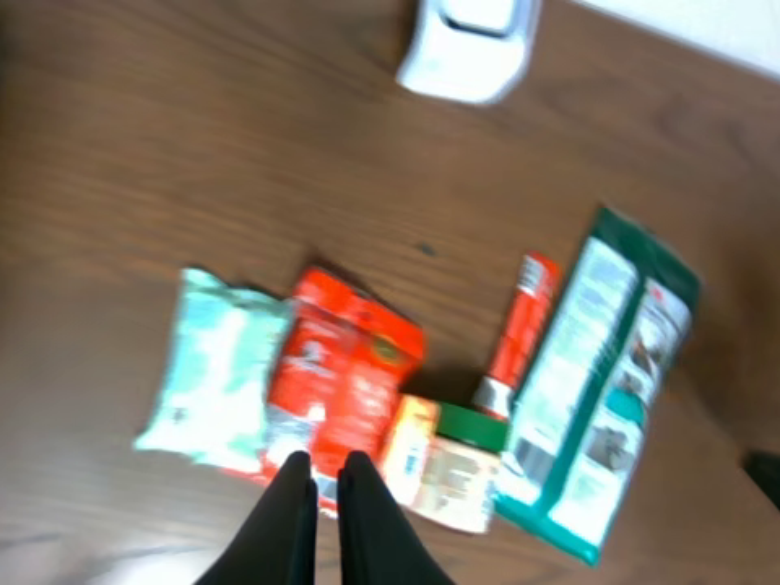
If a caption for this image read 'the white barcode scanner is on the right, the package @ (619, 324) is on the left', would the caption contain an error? yes
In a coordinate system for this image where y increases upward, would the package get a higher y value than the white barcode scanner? no
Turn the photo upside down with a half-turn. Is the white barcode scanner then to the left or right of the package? right
